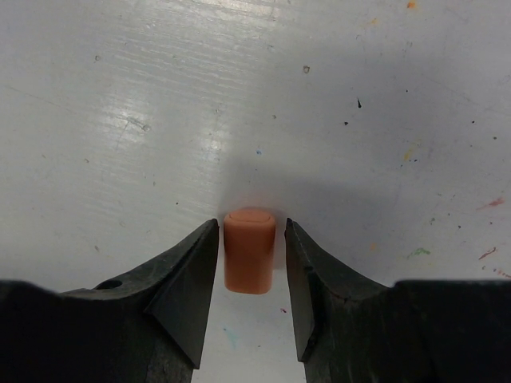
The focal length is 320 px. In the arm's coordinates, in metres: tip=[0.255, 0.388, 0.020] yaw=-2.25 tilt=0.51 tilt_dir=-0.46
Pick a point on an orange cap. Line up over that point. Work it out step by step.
Orange cap: at (249, 227)
Where the gripper would land: (250, 228)
Gap right in the picture ≈ 0.001 m
Gap up in the picture ≈ 0.005 m
Picture right, in the arm's axes = (cos(yaw), sin(yaw)) = (cos(-2.25), sin(-2.25)) = (-0.628, -0.778)
Picture up, in the arm's axes = (-sin(yaw), cos(yaw)) = (0.778, -0.628)
Move = gap right * picture right + gap up * picture up = 0.001 * (-0.628, -0.778) + 0.005 * (0.778, -0.628) = (0.003, -0.004) m
New position = tip + move = (0.255, 0.388) + (0.003, -0.004) = (0.258, 0.384) m
Length of the move = sqrt(0.003^2 + (-0.004)^2) = 0.005 m
Lined up before moving (within 0.02 m)? 0.005 < 0.02, so yes
